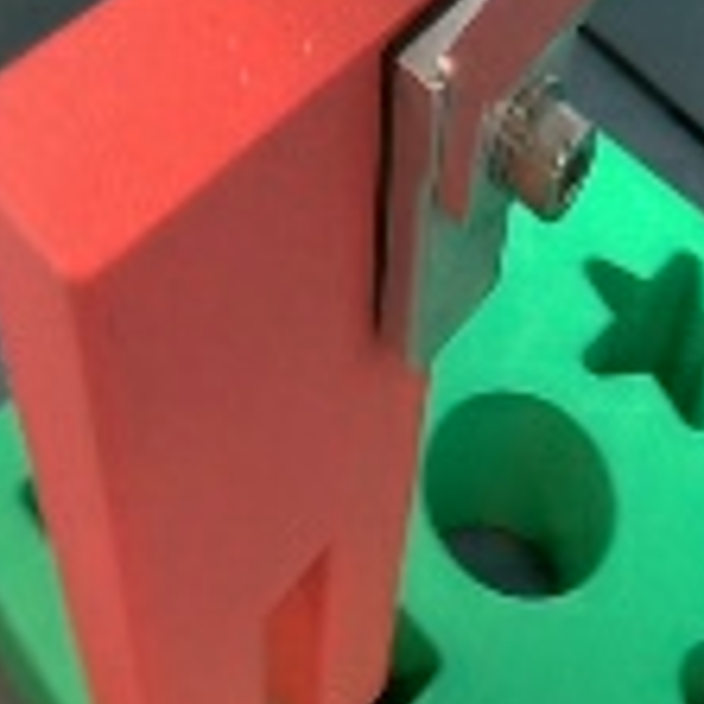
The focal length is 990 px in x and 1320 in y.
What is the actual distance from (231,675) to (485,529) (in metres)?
0.17

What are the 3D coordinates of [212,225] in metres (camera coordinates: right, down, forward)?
(-0.015, -0.010, 0.107)

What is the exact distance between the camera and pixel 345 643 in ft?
0.65

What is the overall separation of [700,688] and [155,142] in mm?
205

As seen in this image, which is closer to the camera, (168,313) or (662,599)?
(168,313)

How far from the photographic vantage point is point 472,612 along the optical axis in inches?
9.77

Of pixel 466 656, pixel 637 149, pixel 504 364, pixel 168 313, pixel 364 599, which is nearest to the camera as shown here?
pixel 168 313

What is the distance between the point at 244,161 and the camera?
10.6 centimetres

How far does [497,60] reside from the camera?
0.11 metres

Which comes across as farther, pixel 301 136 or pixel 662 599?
pixel 662 599

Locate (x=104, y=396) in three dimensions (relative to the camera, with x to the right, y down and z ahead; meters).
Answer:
(-0.027, 0.004, 0.108)

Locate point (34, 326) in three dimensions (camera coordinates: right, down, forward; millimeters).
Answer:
(-35, -2, 108)

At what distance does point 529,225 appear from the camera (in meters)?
0.32

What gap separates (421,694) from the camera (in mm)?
258

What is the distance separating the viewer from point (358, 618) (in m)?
0.20

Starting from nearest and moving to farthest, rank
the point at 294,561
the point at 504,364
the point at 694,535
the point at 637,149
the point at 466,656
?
the point at 294,561
the point at 466,656
the point at 694,535
the point at 504,364
the point at 637,149

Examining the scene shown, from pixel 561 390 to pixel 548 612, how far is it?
5.7 centimetres

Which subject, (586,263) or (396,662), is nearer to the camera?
(396,662)

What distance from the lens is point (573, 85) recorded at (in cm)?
44.7

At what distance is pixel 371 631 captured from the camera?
20.6 centimetres

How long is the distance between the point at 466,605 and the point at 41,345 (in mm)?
161

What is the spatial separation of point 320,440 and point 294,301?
0.03 metres

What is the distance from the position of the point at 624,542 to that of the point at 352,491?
0.400 feet
